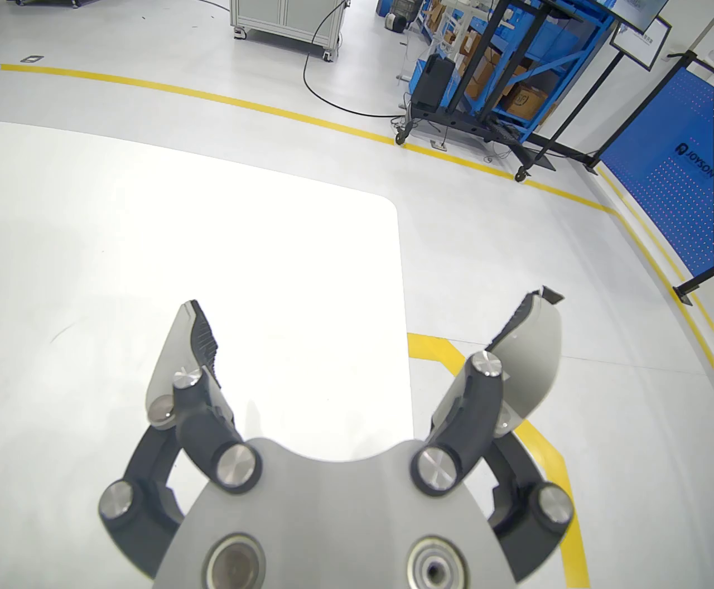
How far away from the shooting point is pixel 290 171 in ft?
4.607

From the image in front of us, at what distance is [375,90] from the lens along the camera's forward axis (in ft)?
7.346

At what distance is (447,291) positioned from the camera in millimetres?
1166

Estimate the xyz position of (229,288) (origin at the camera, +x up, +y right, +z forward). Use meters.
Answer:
(-0.005, -0.130, 0.303)

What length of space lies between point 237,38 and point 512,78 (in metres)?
2.402

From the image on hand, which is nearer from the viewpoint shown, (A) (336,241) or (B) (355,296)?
(B) (355,296)

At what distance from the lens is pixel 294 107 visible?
1789 mm

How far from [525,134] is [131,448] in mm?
3042

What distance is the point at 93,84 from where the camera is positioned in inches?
59.56

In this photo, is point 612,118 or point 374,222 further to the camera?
point 612,118

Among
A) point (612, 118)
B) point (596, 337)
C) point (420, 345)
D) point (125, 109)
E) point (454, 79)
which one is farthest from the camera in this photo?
point (612, 118)

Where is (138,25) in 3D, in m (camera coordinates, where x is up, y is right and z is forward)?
(2.279, -1.801, 2.132)

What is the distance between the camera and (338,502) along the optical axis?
5.2 centimetres

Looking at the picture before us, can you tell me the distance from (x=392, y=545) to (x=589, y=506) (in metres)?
1.357

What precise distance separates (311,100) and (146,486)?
2302 mm

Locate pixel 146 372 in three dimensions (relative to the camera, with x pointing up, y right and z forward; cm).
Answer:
(-8.2, -18.2, 24.2)

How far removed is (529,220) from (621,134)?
5.937 feet

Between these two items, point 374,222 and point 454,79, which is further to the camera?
point 454,79

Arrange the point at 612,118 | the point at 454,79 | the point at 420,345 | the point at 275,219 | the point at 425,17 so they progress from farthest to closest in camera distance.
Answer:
1. the point at 425,17
2. the point at 612,118
3. the point at 454,79
4. the point at 420,345
5. the point at 275,219

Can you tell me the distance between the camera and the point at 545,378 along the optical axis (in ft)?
0.248

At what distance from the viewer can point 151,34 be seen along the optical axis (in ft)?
6.754

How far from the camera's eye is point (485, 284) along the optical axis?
4.080ft

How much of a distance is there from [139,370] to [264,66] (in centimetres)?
261.5
